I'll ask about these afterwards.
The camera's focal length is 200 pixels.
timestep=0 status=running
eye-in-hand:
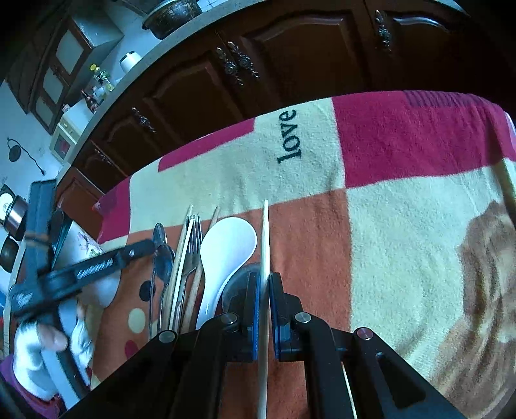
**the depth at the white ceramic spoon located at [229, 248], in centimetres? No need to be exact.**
18

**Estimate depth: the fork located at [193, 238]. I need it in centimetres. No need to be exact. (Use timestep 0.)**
20

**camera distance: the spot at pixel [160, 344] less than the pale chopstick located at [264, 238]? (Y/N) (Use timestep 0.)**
Y

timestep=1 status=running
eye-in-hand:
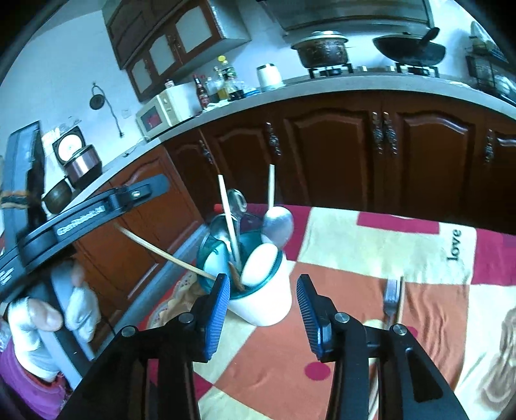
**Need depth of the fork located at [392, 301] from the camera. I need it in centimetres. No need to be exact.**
22

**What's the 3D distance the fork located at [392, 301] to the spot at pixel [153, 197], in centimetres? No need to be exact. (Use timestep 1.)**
33

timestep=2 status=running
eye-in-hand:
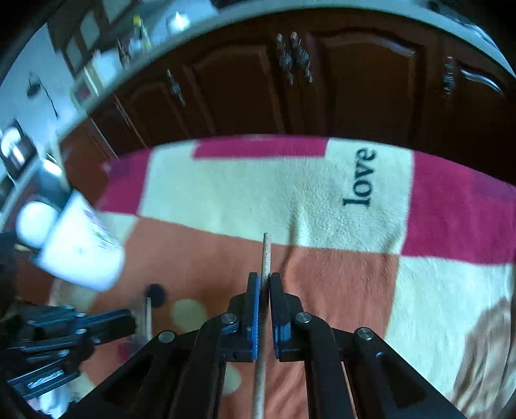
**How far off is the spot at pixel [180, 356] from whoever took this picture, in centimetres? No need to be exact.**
6

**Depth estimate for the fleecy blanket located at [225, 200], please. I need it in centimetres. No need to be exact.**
21

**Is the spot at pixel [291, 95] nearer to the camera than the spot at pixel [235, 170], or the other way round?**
spot at pixel [235, 170]

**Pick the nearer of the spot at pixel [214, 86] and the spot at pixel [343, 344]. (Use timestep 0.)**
spot at pixel [343, 344]

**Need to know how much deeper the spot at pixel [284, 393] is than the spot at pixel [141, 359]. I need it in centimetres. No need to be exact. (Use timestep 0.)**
5

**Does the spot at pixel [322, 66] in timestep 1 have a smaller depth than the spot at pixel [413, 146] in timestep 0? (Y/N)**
N

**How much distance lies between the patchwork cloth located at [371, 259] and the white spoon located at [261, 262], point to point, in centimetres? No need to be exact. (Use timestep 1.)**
21

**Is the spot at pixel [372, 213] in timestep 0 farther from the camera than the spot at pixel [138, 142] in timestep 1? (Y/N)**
N

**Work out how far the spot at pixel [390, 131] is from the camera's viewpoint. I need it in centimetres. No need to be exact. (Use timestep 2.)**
43

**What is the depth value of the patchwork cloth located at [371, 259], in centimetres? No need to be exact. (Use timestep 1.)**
29

